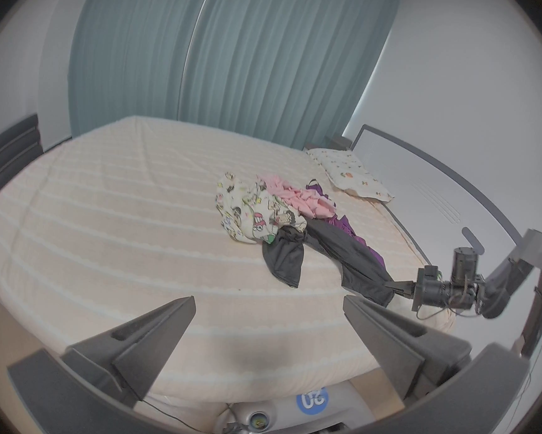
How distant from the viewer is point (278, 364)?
21.5 centimetres

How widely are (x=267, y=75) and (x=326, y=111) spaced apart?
27.42 inches

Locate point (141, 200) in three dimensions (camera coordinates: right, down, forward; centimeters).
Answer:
(-36.2, -4.7, 38.1)

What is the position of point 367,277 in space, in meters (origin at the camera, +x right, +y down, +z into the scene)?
(0.246, 0.153, 0.363)

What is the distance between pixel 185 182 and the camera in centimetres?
50.6

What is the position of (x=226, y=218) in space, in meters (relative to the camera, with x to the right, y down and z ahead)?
(-0.115, 0.004, 0.409)

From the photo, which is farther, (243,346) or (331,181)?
(331,181)

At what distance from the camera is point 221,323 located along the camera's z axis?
243mm

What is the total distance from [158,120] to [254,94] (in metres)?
0.877

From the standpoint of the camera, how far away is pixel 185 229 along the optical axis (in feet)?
1.206

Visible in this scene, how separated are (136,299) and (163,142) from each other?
2.576ft

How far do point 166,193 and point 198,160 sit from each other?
0.272 meters

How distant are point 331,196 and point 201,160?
644mm

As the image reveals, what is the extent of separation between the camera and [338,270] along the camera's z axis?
0.430 meters

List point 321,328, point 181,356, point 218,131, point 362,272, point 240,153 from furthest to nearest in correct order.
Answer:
1. point 218,131
2. point 240,153
3. point 362,272
4. point 321,328
5. point 181,356

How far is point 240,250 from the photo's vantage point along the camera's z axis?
1.242 feet

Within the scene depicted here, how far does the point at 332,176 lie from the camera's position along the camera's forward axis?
3.147 feet

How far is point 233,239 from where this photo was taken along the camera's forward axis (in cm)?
39.7

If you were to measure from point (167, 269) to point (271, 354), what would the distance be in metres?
0.251

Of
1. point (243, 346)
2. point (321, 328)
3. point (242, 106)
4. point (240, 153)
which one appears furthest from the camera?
point (242, 106)

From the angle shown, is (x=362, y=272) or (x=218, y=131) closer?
(x=362, y=272)

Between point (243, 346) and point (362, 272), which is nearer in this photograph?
point (243, 346)

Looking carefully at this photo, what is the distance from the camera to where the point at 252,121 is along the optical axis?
1.467 m
